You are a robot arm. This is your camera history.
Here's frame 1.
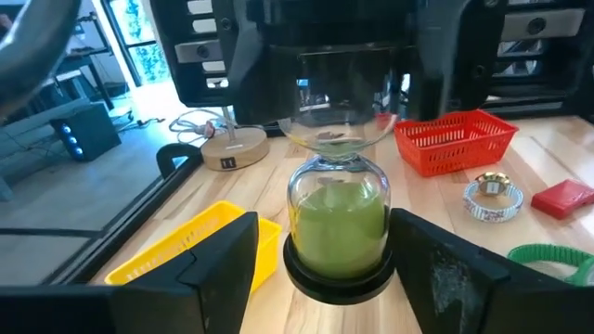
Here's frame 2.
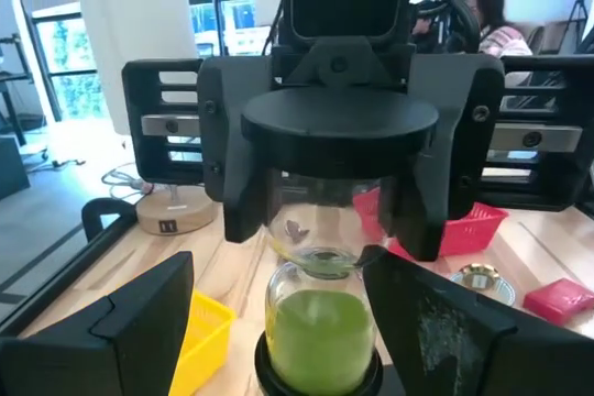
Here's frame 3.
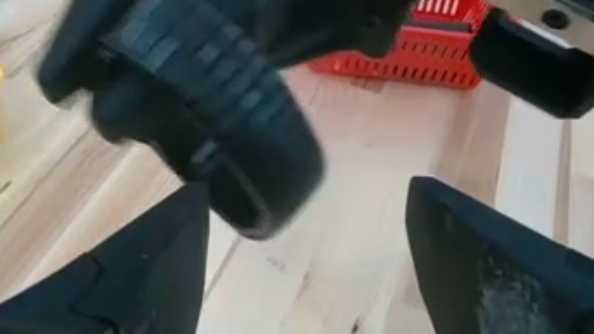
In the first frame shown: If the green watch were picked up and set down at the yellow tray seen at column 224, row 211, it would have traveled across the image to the left.
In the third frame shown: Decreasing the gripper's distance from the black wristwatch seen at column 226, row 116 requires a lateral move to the left.
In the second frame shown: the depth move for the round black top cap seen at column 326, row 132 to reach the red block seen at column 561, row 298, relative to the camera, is farther
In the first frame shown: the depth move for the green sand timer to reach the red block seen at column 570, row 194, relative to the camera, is farther
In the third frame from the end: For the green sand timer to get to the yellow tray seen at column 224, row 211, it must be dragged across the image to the left.
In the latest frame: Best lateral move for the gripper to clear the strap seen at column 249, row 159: right.
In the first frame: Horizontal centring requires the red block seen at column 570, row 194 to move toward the left.
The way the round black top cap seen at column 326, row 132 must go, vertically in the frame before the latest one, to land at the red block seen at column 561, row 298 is down.
